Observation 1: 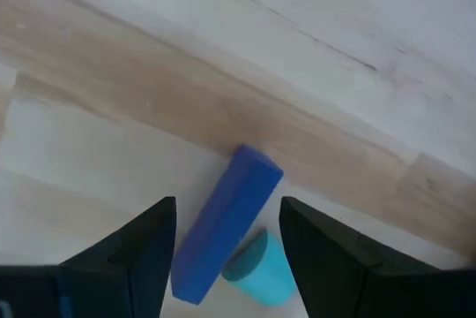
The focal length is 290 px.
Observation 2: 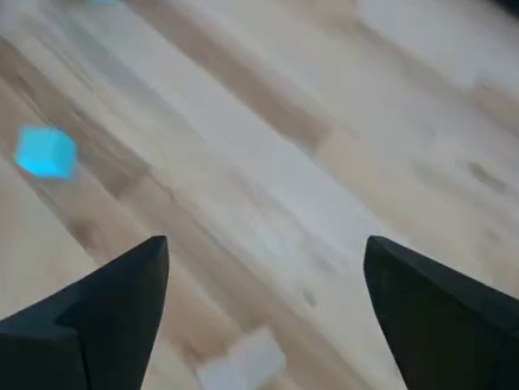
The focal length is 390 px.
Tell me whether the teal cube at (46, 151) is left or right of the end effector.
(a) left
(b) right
a

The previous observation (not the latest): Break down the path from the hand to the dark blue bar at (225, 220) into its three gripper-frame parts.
0.0 inches left, then 0.6 inches down, then 0.6 inches forward

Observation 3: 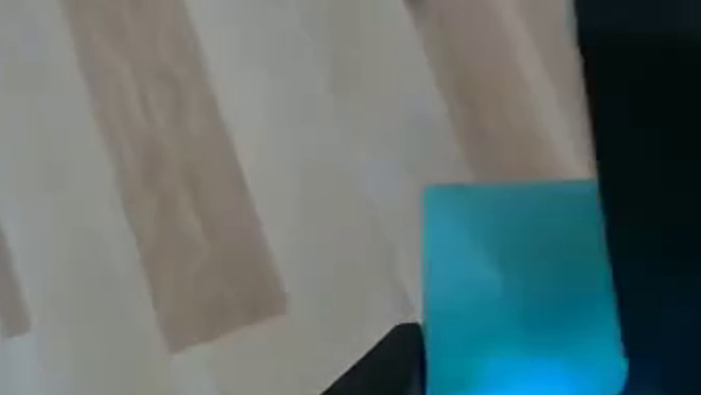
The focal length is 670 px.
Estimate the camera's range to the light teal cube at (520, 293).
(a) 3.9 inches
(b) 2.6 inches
a

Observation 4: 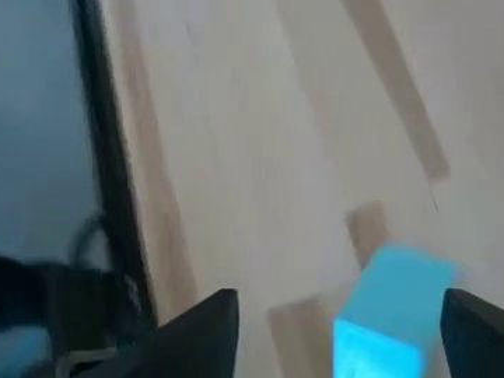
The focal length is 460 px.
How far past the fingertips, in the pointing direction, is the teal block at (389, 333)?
0.8 inches

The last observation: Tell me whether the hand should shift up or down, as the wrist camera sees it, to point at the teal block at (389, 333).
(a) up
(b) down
b

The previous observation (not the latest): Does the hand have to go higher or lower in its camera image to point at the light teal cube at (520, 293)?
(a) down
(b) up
b

